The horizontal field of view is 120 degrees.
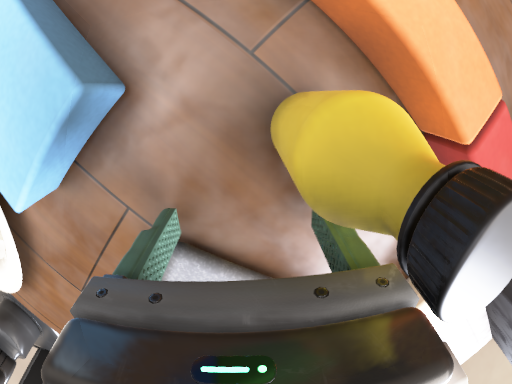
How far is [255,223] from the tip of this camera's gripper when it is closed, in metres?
0.018

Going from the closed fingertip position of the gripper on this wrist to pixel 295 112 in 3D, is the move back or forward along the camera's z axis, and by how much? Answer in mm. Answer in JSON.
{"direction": "back", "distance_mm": 71}

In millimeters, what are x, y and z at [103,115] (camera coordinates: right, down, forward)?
(-102, -51, 136)

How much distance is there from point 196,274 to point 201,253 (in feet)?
0.055

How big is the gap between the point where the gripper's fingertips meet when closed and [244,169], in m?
0.032

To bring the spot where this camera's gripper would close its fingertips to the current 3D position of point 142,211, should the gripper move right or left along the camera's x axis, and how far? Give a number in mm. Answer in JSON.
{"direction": "left", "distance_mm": 78}

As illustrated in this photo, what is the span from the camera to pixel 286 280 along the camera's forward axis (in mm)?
73

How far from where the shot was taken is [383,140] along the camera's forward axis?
0.051m

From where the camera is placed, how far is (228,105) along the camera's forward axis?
5.75 inches

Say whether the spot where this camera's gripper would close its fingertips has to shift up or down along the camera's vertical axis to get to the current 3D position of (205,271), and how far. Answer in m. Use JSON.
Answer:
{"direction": "down", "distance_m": 0.042}

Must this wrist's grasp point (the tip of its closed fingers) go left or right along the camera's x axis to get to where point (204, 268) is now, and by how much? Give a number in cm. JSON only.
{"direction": "left", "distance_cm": 3.0}

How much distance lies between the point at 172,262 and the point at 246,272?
0.057 m

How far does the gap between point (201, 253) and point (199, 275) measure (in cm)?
1.7

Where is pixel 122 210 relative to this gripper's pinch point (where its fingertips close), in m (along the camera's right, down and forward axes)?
(-0.096, -0.003, 0.008)

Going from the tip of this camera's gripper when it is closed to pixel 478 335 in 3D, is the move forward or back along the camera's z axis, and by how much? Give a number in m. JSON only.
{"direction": "forward", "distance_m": 0.159}

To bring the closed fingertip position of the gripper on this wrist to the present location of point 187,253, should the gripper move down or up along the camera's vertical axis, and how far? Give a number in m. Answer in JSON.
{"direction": "down", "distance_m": 0.028}

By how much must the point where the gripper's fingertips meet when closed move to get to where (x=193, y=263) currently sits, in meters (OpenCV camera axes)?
(-0.038, 0.035, 0.007)

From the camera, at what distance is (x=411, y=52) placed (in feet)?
0.293

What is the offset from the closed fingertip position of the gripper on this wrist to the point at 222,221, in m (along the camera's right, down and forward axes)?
(-0.017, 0.004, 0.014)

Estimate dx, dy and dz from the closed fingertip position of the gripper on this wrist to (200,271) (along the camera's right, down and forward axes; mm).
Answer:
(-33, 42, 9)
